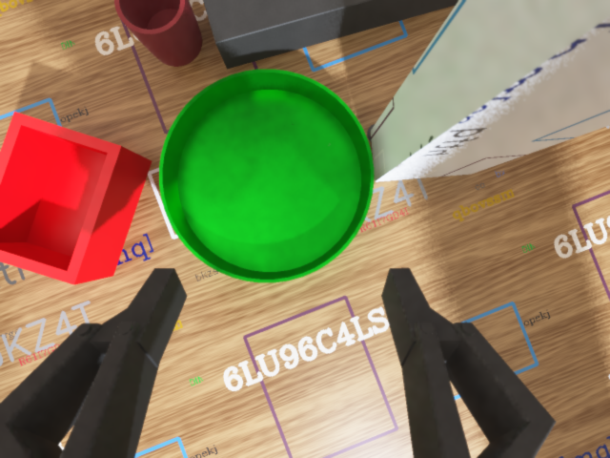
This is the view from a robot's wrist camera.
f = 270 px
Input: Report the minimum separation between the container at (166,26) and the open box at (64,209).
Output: ~6 centimetres
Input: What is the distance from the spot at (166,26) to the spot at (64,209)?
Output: ~13 centimetres
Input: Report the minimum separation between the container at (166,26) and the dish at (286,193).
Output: ~3 centimetres
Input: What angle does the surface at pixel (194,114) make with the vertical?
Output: ~10 deg
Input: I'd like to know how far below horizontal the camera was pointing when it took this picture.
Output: ~89 deg
